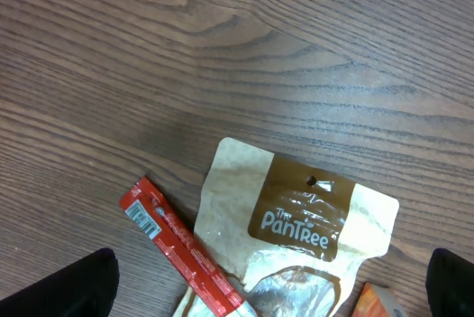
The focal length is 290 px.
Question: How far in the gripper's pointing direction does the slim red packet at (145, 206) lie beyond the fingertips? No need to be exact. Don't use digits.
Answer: twelve centimetres

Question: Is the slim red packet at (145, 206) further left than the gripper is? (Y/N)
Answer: Y

